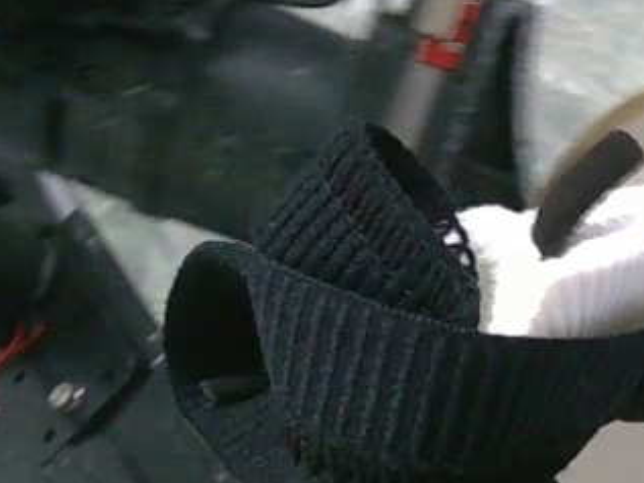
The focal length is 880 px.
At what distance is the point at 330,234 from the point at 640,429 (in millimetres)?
225

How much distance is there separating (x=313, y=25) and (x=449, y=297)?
121mm

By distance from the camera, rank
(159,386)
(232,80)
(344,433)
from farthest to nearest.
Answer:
(159,386)
(232,80)
(344,433)

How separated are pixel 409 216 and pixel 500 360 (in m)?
0.02

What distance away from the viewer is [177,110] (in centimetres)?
20.0

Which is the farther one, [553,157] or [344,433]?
[553,157]

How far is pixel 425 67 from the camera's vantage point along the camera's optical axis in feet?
0.61

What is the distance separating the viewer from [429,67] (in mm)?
185

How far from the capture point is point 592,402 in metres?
0.10

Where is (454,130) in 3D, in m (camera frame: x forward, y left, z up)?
(0.191, -0.029, 0.024)

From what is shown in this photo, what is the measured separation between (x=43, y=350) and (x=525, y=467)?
39.5 cm

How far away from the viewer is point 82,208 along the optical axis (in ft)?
1.64

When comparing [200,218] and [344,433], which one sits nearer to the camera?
[344,433]

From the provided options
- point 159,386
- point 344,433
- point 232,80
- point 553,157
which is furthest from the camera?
point 159,386

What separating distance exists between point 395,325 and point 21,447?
1.288 feet

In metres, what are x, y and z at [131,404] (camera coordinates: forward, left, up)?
(0.422, 0.084, -0.075)

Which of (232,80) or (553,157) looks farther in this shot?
(553,157)

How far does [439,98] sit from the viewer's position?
0.611 feet

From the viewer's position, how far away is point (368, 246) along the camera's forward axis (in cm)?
10.4

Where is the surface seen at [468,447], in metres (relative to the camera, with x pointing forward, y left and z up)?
(0.094, -0.016, -0.022)

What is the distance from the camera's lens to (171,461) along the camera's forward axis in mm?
398

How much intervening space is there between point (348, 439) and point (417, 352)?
0.01m

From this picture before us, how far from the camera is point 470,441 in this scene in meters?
0.09
